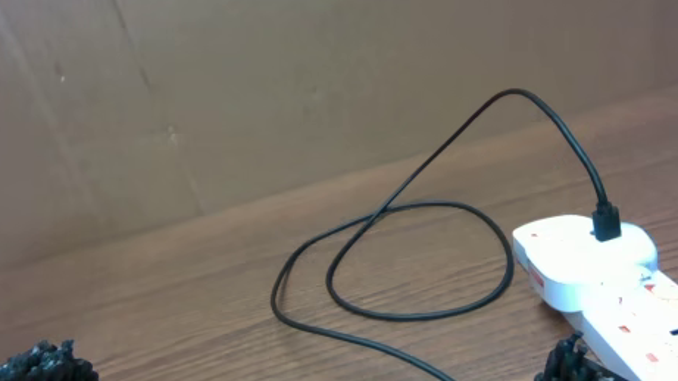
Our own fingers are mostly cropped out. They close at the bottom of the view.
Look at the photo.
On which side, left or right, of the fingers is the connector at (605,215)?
Relative to the end effector, the connector at (605,215) falls on the right.

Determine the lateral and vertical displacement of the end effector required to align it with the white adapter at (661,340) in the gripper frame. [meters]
In the tool frame, pointing the fingers straight at the white adapter at (661,340) calls for a shift of 0.187 m to the right and 0.105 m down.

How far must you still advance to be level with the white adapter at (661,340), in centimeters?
The approach depth from the fingertips to the white adapter at (661,340) is about 12.9 cm.

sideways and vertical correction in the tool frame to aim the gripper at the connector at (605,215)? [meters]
The in-plane displacement from the gripper axis to the connector at (605,215) amounts to 0.179 m to the right and 0.060 m down.

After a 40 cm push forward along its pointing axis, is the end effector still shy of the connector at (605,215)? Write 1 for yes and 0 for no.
0

